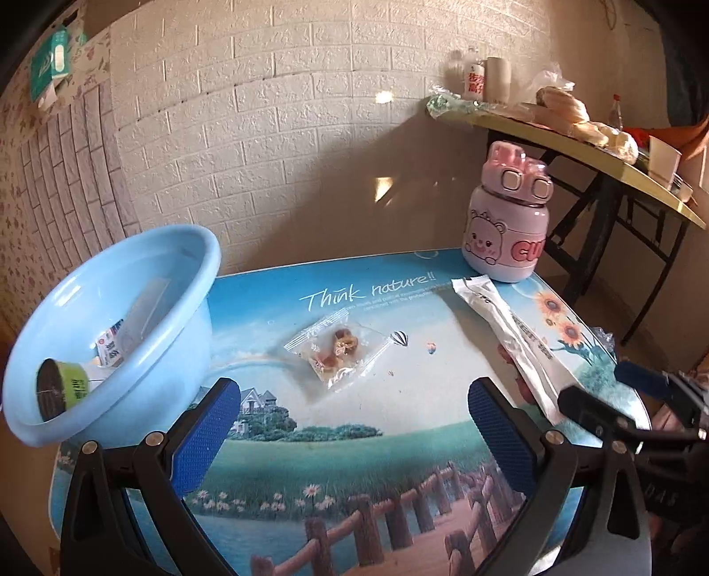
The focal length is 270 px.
Query: What is the depth value of the surface at column 375, row 169, in inches?
Result: 27.4
Query: Give the depth of the surface at column 290, row 202 relative to the camera. In inches, please.
Result: 28.3
Query: Where along the depth axis is the surface at column 548, row 141, counting from the camera, in inches?
Result: 10.3
Query: How far away from the viewer does the surface at column 540, row 281 sit, in inches?
Result: 11.9
Query: Report the depth value at the surface at column 345, row 288. In inches, please.
Result: 11.7
Query: Find the depth of the surface at column 509, row 363. In inches, please.
Result: 8.1
